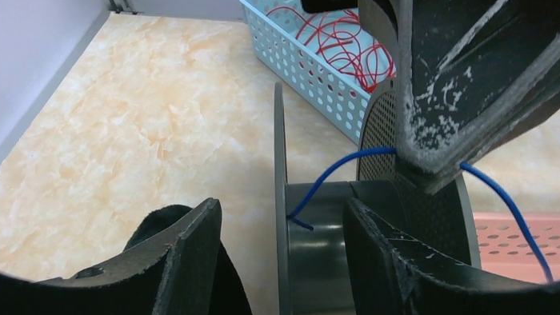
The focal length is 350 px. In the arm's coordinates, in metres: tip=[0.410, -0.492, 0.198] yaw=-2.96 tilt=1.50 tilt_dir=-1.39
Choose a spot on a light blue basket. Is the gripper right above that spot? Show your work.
Light blue basket: at (325, 87)
Where the gripper would land: (300, 307)
Error right in the picture: about 0.034 m
Error up in the picture: about 0.198 m
Picture right, in the arm's axes = (cos(yaw), sin(yaw)) = (cos(-2.96), sin(-2.96)) = (-0.984, -0.181)
Picture up, in the arm's axes = (-sin(yaw), cos(yaw)) = (0.181, -0.984)
Move = error right * picture right + error up * picture up = 0.034 * (-0.984, -0.181) + 0.198 * (0.181, -0.984) = (0.002, -0.201) m
Goal = tip + move = (0.410, -0.492) + (0.002, -0.201) = (0.412, -0.693) m
Distance to move = sqrt(0.002^2 + (-0.201)^2) = 0.201 m
Lined up (within 0.02 m)? 0.201 >= 0.02, so no
